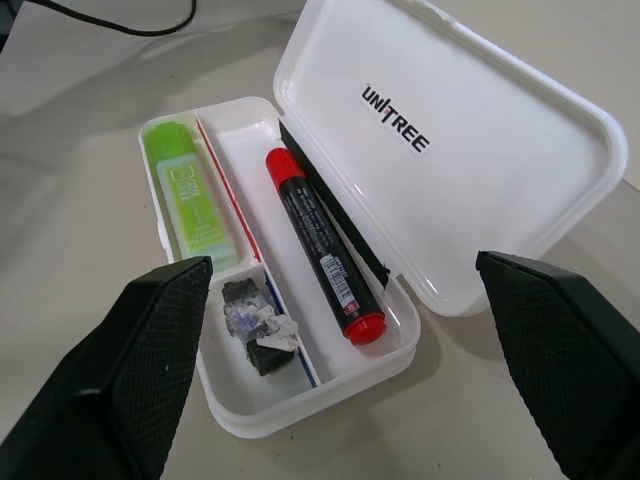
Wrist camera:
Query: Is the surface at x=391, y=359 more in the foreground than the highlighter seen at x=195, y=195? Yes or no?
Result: Yes
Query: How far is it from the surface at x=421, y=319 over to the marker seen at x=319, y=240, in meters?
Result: 0.060 m
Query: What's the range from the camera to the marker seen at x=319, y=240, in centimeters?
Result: 19.0 cm
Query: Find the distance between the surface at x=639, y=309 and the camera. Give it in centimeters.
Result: 17.9 cm
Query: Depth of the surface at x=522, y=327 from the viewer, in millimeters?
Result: 81 mm
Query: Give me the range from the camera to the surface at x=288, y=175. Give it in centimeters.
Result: 22.1 cm
